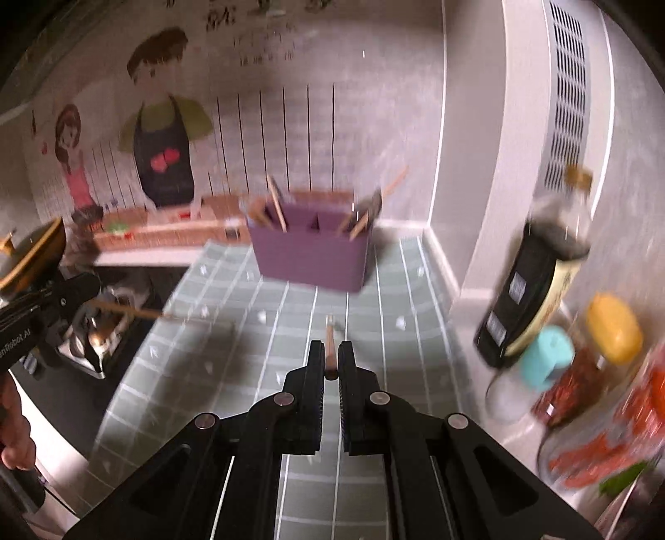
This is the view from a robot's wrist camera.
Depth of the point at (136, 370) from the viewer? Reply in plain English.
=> It's roughly 268 millimetres from the lens.
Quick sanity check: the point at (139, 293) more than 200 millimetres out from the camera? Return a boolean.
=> true
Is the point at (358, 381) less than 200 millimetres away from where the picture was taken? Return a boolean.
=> true
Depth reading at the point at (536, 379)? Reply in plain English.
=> 172 millimetres or so.
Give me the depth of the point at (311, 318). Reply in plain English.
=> Somewhere near 362 millimetres.
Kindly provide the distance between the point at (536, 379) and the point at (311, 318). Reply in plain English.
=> About 296 millimetres, straight-line.
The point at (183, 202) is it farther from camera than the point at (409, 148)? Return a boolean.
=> true
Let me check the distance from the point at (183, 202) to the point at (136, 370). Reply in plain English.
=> ~361 millimetres
